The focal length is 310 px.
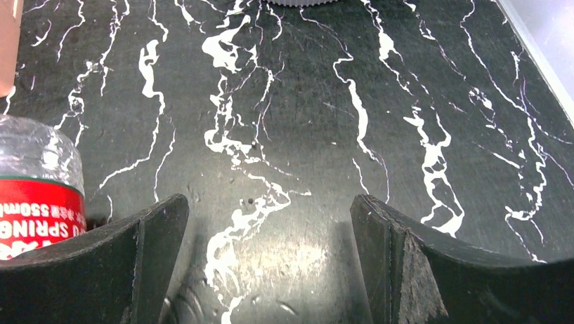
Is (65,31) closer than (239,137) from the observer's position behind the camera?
No

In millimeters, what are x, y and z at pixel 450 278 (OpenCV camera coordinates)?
(35, 25, 65)

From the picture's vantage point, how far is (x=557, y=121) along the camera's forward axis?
0.211 meters

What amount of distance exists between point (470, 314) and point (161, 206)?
0.106 metres

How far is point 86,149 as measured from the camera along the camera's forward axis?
0.188 m

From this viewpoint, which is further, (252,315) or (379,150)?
(379,150)

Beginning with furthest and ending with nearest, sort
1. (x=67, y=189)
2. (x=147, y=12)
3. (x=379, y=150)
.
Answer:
1. (x=147, y=12)
2. (x=379, y=150)
3. (x=67, y=189)

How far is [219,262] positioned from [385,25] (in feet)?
0.709

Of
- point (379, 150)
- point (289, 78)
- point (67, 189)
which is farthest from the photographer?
point (289, 78)

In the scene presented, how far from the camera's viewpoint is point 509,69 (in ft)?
0.754

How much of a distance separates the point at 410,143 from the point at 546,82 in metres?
0.125

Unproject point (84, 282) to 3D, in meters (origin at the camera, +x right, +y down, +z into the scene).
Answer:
(-0.048, 0.029, 0.071)

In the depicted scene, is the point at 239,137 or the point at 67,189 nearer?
the point at 67,189

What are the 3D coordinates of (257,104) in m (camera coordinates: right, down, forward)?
(-0.020, -0.039, 0.207)

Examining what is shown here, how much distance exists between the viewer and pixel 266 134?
0.197 meters

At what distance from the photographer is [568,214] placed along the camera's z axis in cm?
18.2

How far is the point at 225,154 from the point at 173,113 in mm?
48

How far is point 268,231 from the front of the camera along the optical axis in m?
0.171

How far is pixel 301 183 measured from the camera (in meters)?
0.184

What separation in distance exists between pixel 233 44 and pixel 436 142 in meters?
0.161

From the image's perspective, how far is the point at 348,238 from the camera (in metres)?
0.171

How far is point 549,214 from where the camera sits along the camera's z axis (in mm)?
182
